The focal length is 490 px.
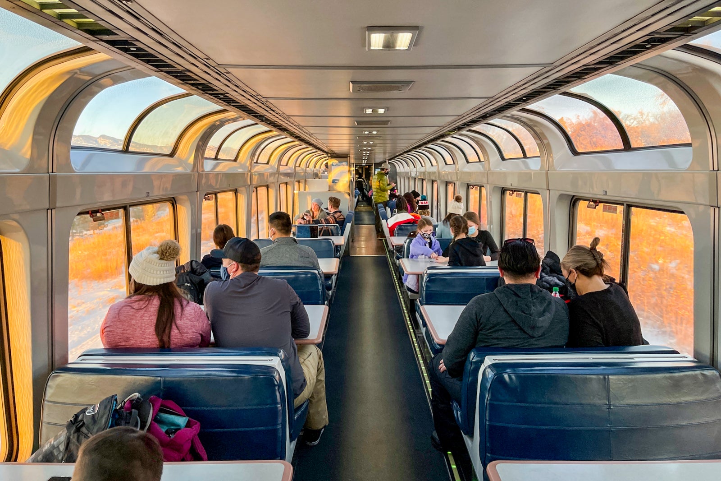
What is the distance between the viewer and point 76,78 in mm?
2656

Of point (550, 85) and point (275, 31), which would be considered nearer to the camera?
point (275, 31)

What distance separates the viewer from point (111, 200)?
137 inches

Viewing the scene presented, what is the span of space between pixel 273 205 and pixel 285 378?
8915mm

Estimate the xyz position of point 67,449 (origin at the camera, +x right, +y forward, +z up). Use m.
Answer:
(-1.10, 1.81, -0.78)

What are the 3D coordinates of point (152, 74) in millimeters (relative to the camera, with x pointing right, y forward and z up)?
(-1114, 2592, 885)

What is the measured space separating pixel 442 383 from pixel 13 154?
8.90 ft

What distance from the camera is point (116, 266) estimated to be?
161 inches

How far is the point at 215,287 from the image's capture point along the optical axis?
2875 millimetres

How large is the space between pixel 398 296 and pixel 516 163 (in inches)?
103

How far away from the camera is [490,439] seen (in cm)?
221

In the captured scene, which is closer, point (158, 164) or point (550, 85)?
point (550, 85)

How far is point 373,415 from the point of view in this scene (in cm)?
386

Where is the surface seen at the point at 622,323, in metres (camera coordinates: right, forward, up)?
(1.47, 2.72, -0.47)

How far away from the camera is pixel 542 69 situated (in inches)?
106

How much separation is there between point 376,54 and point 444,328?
190 cm

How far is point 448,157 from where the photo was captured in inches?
457

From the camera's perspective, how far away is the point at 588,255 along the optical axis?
2.83 m

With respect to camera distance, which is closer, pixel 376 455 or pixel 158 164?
pixel 376 455

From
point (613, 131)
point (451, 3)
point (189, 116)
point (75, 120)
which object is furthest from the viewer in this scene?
point (189, 116)

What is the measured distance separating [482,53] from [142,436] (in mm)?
2125

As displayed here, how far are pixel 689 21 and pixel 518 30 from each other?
1.96ft

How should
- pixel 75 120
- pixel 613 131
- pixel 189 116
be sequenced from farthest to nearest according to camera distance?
pixel 189 116
pixel 613 131
pixel 75 120
